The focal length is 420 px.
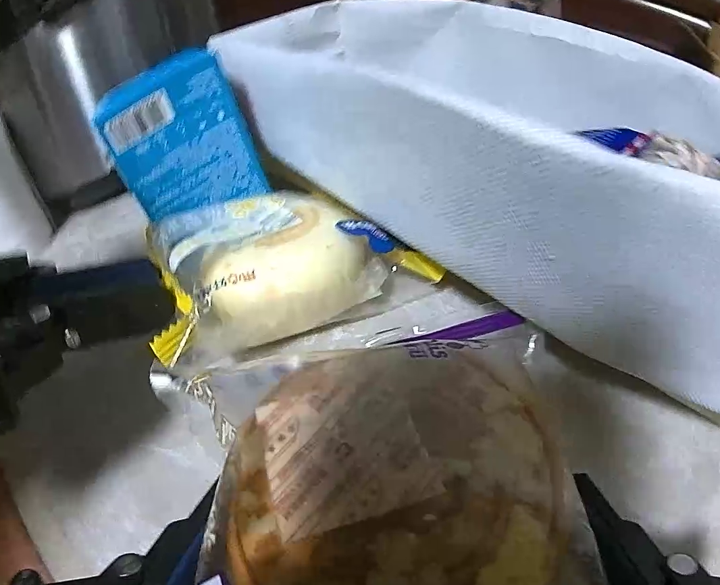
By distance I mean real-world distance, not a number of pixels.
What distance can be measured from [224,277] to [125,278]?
0.036 meters

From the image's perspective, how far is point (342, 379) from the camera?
3.74 inches

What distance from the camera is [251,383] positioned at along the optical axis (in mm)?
111

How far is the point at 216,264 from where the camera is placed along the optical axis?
147mm

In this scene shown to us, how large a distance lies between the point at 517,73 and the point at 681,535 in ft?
0.731

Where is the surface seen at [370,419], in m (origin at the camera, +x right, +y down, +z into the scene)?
(0.002, 0.027, 0.085)

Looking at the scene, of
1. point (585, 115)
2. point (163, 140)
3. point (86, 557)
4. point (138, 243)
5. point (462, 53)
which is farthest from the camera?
point (138, 243)

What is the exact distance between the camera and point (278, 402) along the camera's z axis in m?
0.094

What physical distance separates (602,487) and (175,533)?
0.407ft

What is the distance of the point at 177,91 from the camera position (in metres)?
0.140

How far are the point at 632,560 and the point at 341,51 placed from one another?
0.306m

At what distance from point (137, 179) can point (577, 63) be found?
0.205 m

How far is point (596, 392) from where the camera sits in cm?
12.9

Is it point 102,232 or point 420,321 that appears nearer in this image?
point 420,321

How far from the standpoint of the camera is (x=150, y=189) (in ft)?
0.517

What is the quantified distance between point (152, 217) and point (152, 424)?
3.44 inches

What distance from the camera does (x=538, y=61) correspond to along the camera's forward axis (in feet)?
0.584

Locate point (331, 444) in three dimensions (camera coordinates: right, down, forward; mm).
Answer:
(-6, 31, 82)

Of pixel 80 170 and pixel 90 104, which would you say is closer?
pixel 90 104

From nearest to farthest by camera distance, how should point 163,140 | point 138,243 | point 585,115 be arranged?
point 163,140 < point 585,115 < point 138,243

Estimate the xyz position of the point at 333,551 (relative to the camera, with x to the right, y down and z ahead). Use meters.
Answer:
(-0.006, 0.048, 0.067)

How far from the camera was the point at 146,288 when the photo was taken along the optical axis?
0.124 m
